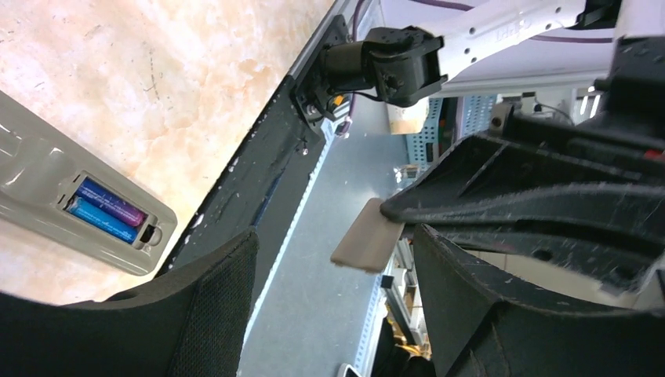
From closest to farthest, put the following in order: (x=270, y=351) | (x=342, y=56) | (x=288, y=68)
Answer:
(x=270, y=351) < (x=288, y=68) < (x=342, y=56)

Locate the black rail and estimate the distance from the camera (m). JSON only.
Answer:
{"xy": [259, 181], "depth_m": 0.350}

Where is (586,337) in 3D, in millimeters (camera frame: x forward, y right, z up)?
(51, 38, -23)

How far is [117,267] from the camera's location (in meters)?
0.205

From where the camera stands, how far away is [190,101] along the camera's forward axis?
0.269m

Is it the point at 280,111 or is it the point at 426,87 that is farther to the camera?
the point at 426,87

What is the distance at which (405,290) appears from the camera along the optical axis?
88.4 centimetres

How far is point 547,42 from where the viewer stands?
655mm

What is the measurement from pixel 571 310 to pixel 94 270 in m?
0.244

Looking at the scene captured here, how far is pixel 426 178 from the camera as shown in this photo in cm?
18.2

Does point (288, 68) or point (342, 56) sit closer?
point (288, 68)

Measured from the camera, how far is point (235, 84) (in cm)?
31.6

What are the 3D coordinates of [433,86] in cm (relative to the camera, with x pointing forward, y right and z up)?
(41.2, 11.6, 12.5)

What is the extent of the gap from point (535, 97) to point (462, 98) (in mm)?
216

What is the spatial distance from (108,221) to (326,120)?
33.1cm

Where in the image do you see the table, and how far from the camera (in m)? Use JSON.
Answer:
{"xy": [196, 63], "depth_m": 0.273}

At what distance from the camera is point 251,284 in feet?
0.431

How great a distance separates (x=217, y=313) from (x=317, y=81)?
0.386m

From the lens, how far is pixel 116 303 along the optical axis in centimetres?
6.2

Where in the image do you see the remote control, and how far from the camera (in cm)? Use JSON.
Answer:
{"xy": [31, 177], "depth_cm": 16.0}
